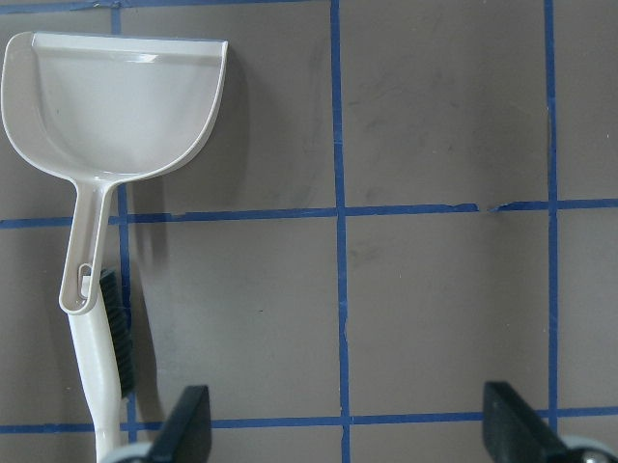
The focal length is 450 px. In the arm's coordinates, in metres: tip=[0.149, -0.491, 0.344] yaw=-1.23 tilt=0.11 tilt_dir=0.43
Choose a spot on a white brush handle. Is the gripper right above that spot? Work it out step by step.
White brush handle: pixel (91, 333)
Spot straight below the gripper: (326, 288)
Offset right in the picture ≈ -0.241 m
Offset up in the picture ≈ -0.034 m
Picture right, in the arm's axes = (cos(yaw), sin(yaw)) = (cos(-1.23), sin(-1.23)) = (0.334, -0.942)
Picture up, in the arm's axes = (-sin(yaw), cos(yaw)) = (0.942, 0.334)
Move = offset right × picture right + offset up × picture up = -0.241 × (0.334, -0.942) + (-0.034) × (0.942, 0.334) = (-0.113, 0.216) m
Target = tip + move = (0.149, -0.491) + (-0.113, 0.216) = (0.036, -0.275) m
Distance to move = √((-0.113)² + 0.216²) = 0.244 m
Lined up (within 0.02 m)? 0.244 ≥ 0.02, so no
